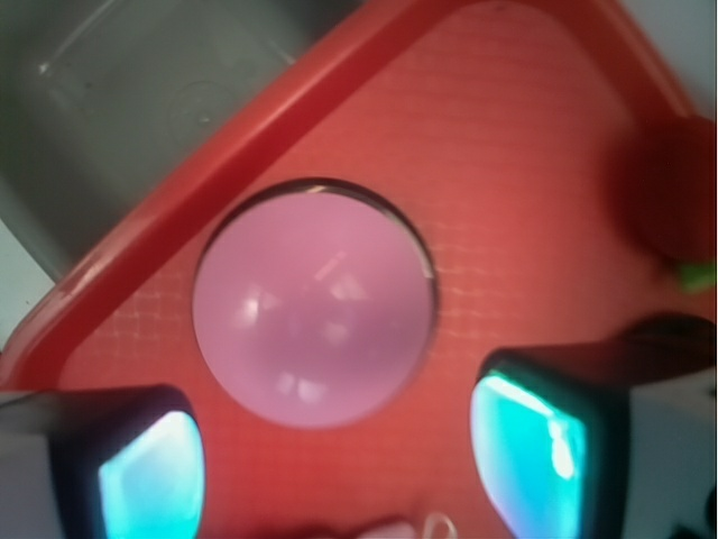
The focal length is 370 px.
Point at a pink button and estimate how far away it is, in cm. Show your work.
Position in the image: (312, 304)
Endpoints: (193, 303), (435, 303)
Apparent size = 435 - 193 = 242 px
True size ~ 6.9 cm
Depth = focal length * true size / apparent size = 370 * 6.9 / 242 = 10.5 cm
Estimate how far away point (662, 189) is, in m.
0.12
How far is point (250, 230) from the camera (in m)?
0.10
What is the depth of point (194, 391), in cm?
13.8
